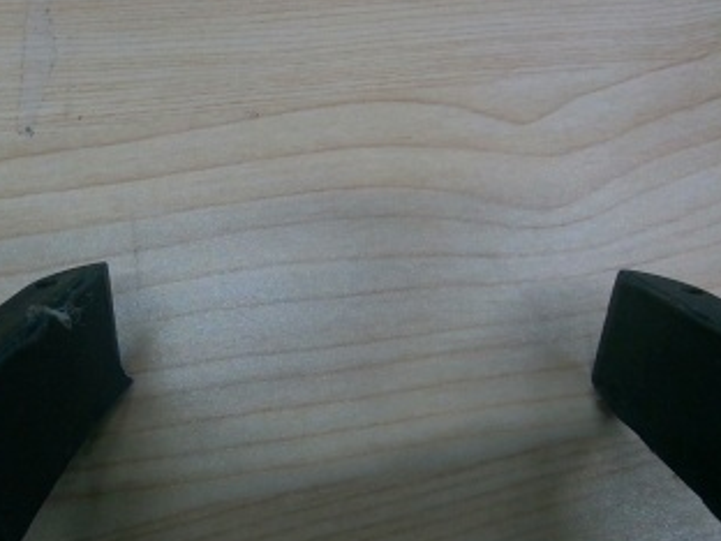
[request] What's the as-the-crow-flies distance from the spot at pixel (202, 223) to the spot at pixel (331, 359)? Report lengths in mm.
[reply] roughly 42 millimetres
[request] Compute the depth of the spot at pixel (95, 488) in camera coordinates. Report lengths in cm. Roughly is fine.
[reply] roughly 8 centimetres
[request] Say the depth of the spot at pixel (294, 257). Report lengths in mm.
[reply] roughly 107 millimetres
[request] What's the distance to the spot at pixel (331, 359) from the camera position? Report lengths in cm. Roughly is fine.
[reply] roughly 10 centimetres
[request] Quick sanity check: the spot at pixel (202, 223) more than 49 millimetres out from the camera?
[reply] yes
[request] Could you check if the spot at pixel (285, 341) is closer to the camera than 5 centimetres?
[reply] no
